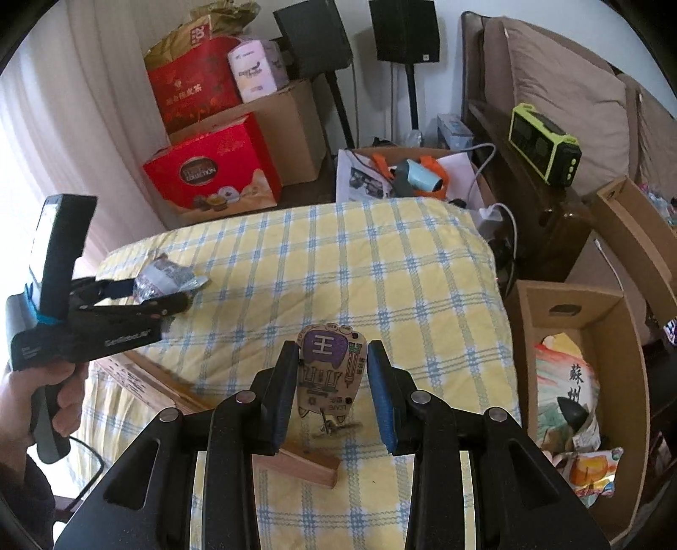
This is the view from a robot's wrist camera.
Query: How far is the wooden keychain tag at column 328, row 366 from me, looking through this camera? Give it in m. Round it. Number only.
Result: 0.12
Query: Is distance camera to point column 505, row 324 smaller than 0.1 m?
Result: No.
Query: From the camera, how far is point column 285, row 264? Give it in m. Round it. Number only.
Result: 0.24
